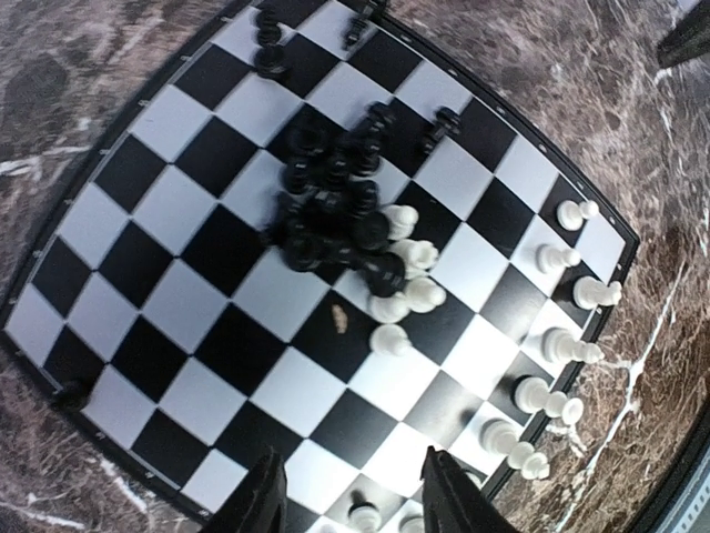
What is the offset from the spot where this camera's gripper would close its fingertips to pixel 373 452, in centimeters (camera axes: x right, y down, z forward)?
(1.1, 3.3, 7.4)

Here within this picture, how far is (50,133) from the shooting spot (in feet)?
0.560

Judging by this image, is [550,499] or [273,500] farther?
[550,499]

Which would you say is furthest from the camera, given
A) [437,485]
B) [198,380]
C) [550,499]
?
[550,499]

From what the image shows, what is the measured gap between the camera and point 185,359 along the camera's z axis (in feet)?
0.522

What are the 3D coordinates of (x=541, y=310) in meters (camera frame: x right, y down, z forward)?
(0.103, 0.022, 0.180)

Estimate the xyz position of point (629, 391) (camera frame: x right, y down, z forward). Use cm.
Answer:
(19.8, 8.6, 20.5)

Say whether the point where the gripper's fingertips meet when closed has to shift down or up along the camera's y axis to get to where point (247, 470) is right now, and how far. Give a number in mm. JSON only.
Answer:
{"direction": "down", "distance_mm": 42}

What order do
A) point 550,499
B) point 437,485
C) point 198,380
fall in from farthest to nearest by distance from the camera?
point 550,499, point 198,380, point 437,485

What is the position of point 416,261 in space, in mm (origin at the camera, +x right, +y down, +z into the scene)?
(28, -3, 147)

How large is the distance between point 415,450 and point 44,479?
22.4 cm

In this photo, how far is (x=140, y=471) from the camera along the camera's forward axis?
153mm

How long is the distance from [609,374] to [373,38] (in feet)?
0.824

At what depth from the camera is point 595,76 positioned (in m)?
0.215

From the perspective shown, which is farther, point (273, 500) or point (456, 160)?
point (456, 160)

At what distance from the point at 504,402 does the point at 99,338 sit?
203mm

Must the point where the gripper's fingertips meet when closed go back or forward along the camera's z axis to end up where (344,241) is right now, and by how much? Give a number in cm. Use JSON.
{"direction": "forward", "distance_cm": 5.0}

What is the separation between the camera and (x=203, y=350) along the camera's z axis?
0.160 m

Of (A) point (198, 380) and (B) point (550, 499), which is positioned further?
(B) point (550, 499)

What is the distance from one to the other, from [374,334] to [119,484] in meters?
0.169

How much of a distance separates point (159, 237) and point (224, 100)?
7.3cm

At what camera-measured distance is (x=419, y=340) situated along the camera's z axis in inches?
6.76

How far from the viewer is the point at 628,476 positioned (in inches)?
7.97

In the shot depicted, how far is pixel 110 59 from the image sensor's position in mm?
177

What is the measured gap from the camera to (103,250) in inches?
6.18

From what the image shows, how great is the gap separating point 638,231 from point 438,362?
180 mm

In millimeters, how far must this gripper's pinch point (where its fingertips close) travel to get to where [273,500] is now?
23
